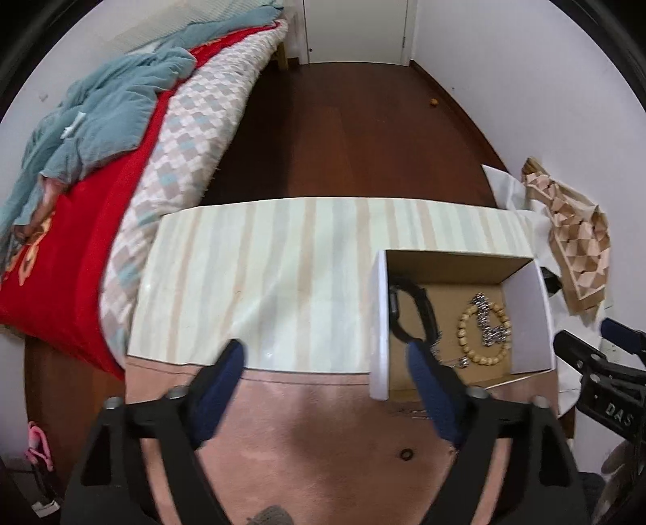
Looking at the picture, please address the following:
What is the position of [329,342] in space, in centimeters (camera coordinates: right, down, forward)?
(0.4, 6.8, 24.1)

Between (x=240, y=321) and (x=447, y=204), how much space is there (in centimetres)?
30.2

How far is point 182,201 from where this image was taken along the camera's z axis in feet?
1.132

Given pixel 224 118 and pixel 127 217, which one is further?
pixel 224 118

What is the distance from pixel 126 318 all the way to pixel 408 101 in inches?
65.65

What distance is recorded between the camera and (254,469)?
0.187 m

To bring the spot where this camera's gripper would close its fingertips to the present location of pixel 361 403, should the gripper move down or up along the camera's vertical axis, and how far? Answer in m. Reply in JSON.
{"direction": "down", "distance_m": 0.090}

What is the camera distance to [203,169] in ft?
1.261

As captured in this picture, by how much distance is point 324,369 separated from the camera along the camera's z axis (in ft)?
0.756

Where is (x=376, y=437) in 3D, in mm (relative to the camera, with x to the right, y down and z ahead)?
(50, 159, 200)

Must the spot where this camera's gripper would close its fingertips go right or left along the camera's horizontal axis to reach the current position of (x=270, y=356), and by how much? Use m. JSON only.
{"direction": "left", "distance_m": 0.054}

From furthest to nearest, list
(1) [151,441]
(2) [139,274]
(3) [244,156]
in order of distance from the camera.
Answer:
(3) [244,156] > (2) [139,274] > (1) [151,441]

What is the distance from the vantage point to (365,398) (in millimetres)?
217

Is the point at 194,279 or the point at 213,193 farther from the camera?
the point at 213,193

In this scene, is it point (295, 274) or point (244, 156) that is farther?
point (244, 156)

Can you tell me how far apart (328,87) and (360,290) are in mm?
1604

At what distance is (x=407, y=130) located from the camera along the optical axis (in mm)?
1059

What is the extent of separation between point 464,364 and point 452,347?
2.4cm

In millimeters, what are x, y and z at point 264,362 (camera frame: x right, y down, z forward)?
(-61, 89, 233)

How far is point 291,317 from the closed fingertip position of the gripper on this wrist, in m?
0.125

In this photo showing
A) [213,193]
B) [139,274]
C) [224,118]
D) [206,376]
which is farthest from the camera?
[213,193]

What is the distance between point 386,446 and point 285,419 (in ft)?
0.340

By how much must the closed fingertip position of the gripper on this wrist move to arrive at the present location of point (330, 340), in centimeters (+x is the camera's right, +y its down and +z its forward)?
(0.6, 3.1, 11.1)

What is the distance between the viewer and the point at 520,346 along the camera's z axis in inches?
8.02

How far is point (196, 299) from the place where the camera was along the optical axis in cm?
26.3

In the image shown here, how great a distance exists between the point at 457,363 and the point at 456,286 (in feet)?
0.290

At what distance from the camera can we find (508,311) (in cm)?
23.5
